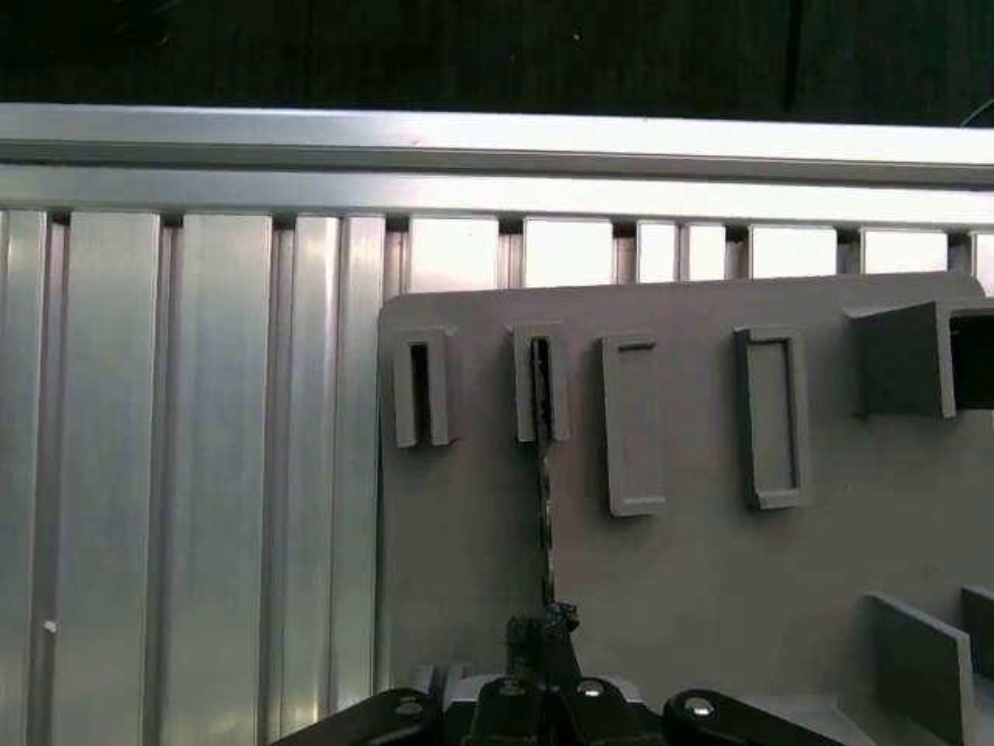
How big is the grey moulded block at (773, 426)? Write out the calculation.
Actual span: about 5.8 cm
Opposite edges: (768, 325), (778, 506)
Apparent span = sqrt((778 - 768)^2 + (506 - 325)^2) = 181 px
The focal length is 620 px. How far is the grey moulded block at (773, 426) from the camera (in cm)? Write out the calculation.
Distance = focal length * actual span / apparent span = 620 * 5.8 / 181 = 19.9 cm
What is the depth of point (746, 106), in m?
1.062
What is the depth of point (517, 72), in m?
1.055
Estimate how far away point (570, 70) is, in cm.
105.7
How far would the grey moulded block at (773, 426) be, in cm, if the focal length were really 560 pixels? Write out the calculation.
Distance = focal length * actual span / apparent span = 560 * 5.8 / 181 = 17.9 cm
